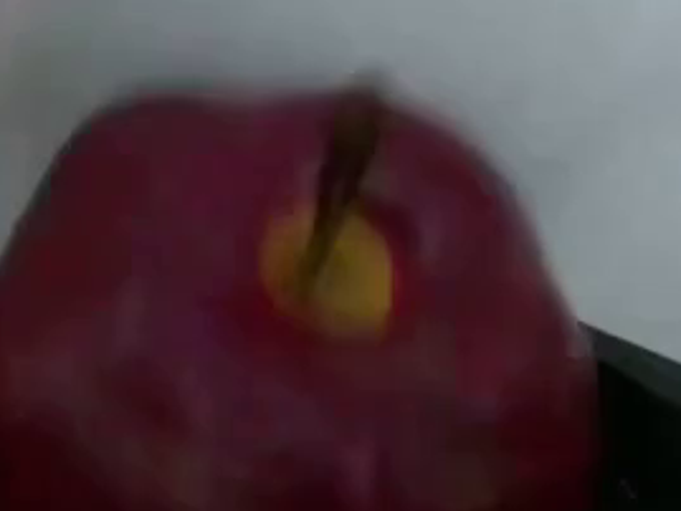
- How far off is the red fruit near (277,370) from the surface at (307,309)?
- Just about 7mm.
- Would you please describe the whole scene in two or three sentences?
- A dark red apple fills much of the blurry view, with its brown stem rising from a yellowish patch. Behind it is a plain, pale grey surface. Part of something black shows at the lower right edge.
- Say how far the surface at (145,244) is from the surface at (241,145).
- About 15mm, straight-line.
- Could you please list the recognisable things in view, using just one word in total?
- Apple
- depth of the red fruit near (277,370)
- About 78mm.
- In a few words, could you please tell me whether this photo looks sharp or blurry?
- It looks blurry.
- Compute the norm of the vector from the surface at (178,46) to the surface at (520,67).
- Close to 51mm.
